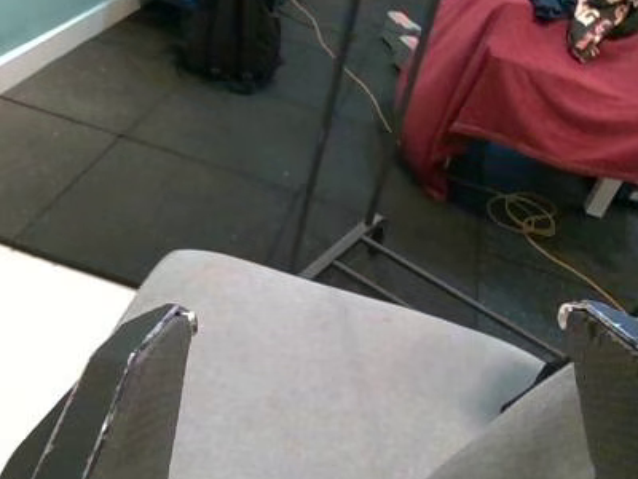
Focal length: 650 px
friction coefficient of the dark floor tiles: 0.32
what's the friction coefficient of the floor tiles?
0.32
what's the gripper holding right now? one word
nothing
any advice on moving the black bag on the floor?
grab it by a handle or strap if you can reach one, and lift slowly in case it's heavy.
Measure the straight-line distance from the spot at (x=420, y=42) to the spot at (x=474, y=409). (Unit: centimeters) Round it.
60 centimetres
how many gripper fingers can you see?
two
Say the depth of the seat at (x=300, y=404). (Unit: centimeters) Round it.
64 centimetres
